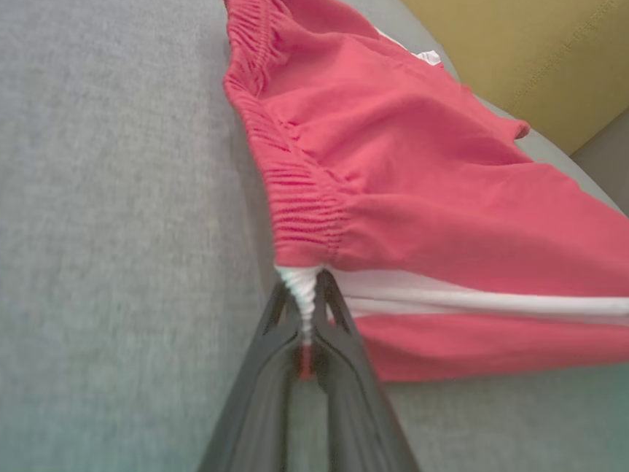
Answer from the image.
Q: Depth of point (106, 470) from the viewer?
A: About 7.2 centimetres.
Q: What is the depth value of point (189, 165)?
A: About 12.6 centimetres.
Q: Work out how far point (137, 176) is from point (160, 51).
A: About 7.6 centimetres.
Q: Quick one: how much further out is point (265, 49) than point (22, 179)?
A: About 5.9 centimetres.
